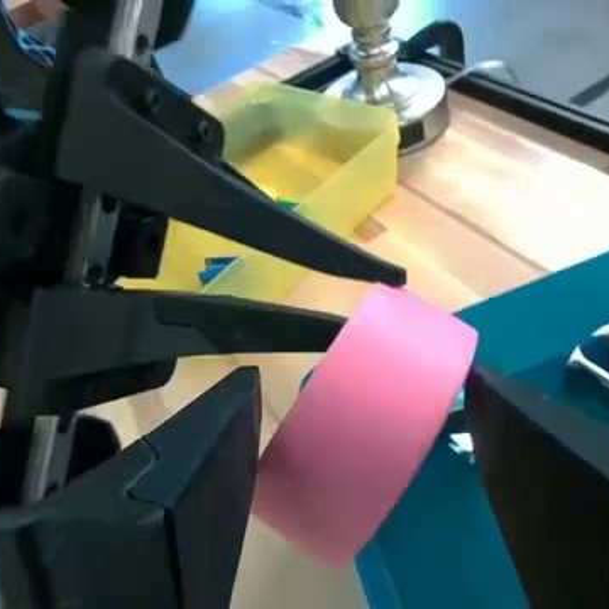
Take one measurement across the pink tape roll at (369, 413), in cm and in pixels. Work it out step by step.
True span ≈ 5.6 cm
Opposite edges: (292, 541), (434, 305)
Span in pixels = √((434 − 292)² + (541 − 305)²) = 275 px
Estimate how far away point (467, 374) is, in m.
0.107
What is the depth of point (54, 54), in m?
0.123
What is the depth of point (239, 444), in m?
0.085
